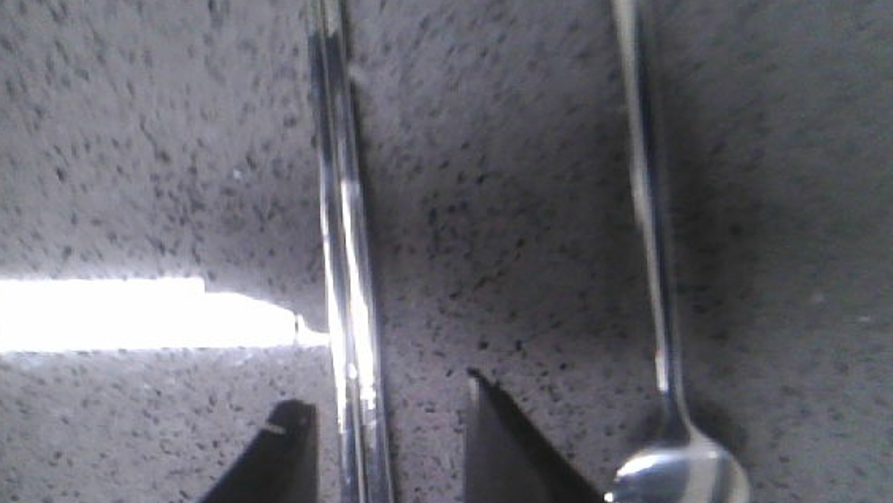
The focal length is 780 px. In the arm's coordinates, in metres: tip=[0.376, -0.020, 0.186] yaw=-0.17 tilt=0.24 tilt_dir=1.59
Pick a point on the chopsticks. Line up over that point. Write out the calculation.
Chopsticks: at (348, 275)
Where the gripper would land: (410, 330)
Offset right in the picture ≈ -0.015 m
Offset up in the picture ≈ 0.015 m
Picture right, in the arm's axes = (cos(yaw), sin(yaw)) = (cos(-0.17), sin(-0.17)) = (0.986, -0.169)
Picture up, in the arm's axes = (-sin(yaw), cos(yaw)) = (0.169, 0.986)
Move = offset right * picture right + offset up * picture up = -0.015 * (0.986, -0.169) + 0.015 * (0.169, 0.986) = (-0.012, 0.017) m
Target = tip + move = (0.376, -0.020) + (-0.012, 0.017) = (0.364, -0.003) m
Distance to move = sqrt((-0.012)^2 + 0.017^2) = 0.021 m
Lined up already (within 0.02 m)? 0.021 >= 0.02, so no
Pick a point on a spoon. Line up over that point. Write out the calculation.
Spoon: at (651, 227)
Where the gripper would land: (410, 330)
Offset right in the picture ≈ 0.059 m
Offset up in the picture ≈ 0.025 m
Picture right, in the arm's axes = (cos(yaw), sin(yaw)) = (cos(-0.17), sin(-0.17)) = (0.986, -0.169)
Picture up, in the arm's axes = (-sin(yaw), cos(yaw)) = (0.169, 0.986)
Move = offset right * picture right + offset up * picture up = 0.059 * (0.986, -0.169) + 0.025 * (0.169, 0.986) = (0.062, 0.015) m
Target = tip + move = (0.376, -0.020) + (0.062, 0.015) = (0.438, -0.005) m
Distance to move = sqrt(0.062^2 + 0.015^2) = 0.064 m
Lined up already (within 0.02 m)? 0.064 >= 0.02, so no
